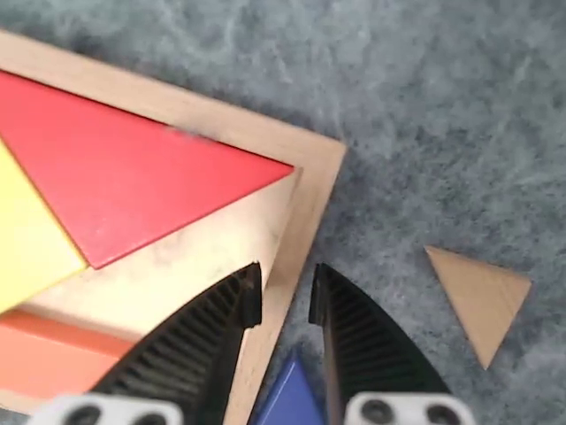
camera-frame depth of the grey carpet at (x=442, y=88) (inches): 4.7
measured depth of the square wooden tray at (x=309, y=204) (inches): 4.8
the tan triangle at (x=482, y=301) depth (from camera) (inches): 5.1
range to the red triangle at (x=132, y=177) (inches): 4.6
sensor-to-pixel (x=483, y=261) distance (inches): 5.2
